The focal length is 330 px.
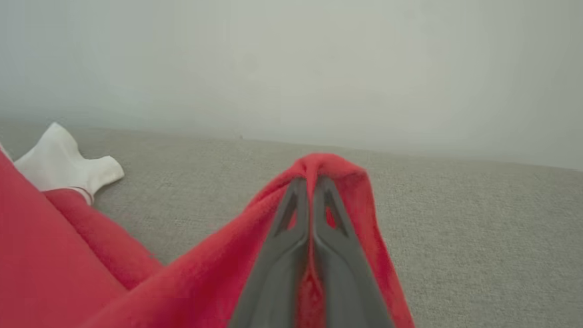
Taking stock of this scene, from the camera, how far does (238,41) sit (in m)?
0.457

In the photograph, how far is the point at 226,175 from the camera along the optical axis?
1.112 ft

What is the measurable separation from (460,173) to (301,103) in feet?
0.807

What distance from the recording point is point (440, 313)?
7.76 inches

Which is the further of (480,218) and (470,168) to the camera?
(470,168)

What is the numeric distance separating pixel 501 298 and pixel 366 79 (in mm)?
323

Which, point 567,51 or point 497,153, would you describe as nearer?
point 567,51

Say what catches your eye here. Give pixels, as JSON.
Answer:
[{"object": "cloth", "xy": [324, 168]}]

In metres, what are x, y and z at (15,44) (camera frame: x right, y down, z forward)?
(-0.415, -0.180, 0.525)

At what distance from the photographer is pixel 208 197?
1.006 feet

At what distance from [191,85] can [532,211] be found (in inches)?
18.22

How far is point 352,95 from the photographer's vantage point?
46.3 centimetres

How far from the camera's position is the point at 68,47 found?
51.2cm

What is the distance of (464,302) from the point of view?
0.665 feet

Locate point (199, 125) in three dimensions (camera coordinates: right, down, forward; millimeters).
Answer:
(-145, -60, 540)

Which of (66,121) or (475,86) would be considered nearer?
(475,86)

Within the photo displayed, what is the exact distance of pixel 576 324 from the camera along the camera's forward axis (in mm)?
185

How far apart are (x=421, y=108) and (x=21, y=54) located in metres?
0.609
